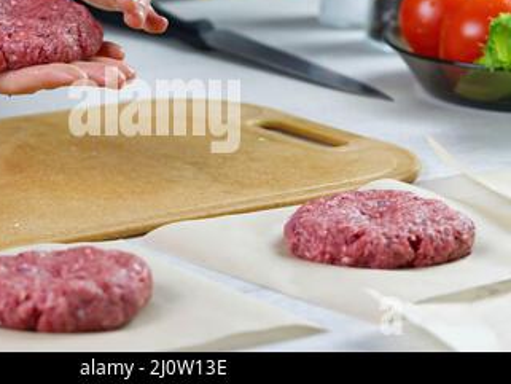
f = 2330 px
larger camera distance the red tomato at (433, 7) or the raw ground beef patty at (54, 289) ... the red tomato
